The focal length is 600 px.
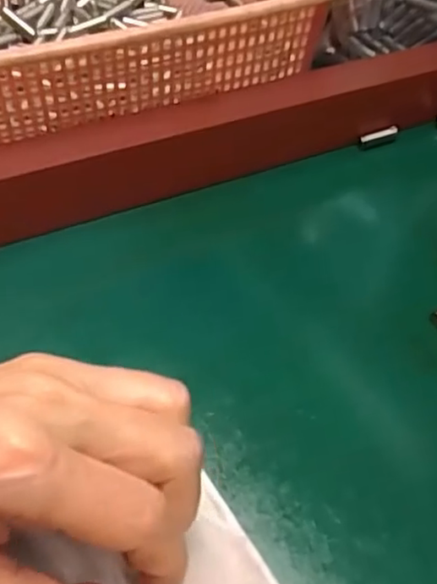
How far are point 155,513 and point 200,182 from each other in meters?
0.207

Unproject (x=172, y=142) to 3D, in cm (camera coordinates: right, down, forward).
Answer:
(-2.2, -7.2, 29.5)

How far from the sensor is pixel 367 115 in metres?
0.341

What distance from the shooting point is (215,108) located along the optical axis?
11.89 inches

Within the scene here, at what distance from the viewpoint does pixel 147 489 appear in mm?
154

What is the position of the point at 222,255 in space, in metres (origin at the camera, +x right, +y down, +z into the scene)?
(0.004, -0.032, 0.533)

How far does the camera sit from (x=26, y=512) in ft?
0.453

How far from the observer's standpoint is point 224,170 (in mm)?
324

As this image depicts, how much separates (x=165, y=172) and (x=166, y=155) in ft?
0.035

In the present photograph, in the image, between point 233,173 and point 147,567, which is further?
point 233,173

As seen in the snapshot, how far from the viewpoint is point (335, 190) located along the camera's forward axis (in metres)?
0.351

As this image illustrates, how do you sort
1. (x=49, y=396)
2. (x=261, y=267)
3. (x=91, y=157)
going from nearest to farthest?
(x=49, y=396) < (x=91, y=157) < (x=261, y=267)

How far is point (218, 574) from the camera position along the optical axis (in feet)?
0.640

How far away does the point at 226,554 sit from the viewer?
19.9cm

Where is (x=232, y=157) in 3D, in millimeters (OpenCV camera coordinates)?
(8, -71, 319)

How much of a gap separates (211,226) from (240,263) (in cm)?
19.4

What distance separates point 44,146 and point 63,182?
0.018 metres

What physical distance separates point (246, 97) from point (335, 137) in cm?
6.4

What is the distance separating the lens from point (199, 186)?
12.77 inches

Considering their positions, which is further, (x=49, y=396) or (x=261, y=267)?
(x=261, y=267)

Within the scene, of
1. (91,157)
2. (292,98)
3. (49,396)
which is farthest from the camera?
(292,98)

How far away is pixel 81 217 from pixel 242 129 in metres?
0.093

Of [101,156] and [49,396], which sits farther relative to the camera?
[101,156]
